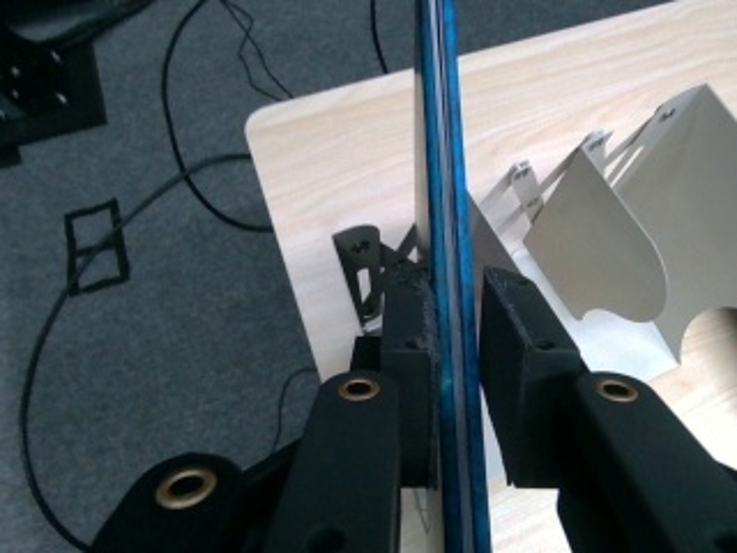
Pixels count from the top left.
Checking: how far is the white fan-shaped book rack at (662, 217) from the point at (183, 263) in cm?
100.6 centimeters.
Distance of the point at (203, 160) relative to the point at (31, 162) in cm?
40.4 centimeters.
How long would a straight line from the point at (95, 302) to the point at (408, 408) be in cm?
118.6 centimeters.
